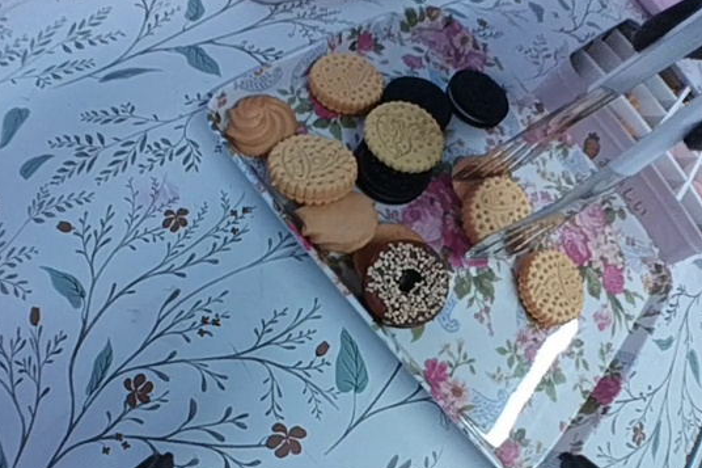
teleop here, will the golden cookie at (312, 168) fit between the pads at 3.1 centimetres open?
No
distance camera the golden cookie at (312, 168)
Roughly 22.6 centimetres
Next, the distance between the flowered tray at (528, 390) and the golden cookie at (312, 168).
Roughly 17.4 centimetres
